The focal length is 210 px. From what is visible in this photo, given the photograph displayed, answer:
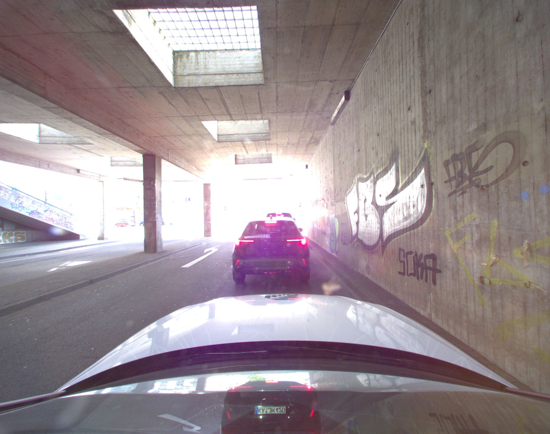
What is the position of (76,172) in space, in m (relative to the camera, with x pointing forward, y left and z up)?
(13.56, 13.37, 2.83)

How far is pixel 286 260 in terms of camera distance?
4.42 meters

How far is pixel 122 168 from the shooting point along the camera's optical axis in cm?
1322

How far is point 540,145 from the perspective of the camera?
1598 millimetres

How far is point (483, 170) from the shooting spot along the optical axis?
2042 millimetres

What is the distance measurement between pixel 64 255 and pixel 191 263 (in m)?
7.34

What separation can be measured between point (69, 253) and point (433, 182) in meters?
14.6

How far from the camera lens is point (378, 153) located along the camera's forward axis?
13.5 ft

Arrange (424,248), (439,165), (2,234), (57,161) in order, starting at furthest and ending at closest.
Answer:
(2,234), (57,161), (424,248), (439,165)

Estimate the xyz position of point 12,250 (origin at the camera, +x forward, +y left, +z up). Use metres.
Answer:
(10.90, 14.12, -1.79)

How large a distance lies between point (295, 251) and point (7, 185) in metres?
17.2

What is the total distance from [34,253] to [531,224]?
16.8 m

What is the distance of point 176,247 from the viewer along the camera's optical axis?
33.2 feet

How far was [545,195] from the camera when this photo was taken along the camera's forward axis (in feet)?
5.20

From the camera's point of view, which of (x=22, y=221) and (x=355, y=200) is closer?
(x=355, y=200)

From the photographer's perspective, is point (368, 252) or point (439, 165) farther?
point (368, 252)

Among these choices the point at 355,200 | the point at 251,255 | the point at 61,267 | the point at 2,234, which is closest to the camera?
the point at 251,255

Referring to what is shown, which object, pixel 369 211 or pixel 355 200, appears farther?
pixel 355 200

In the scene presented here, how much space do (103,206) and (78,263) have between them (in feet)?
35.0

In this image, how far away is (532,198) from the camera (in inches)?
65.1

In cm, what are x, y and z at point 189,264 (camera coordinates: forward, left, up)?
(666, 290, -157)

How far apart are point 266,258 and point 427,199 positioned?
299 centimetres

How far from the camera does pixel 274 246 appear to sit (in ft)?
14.6
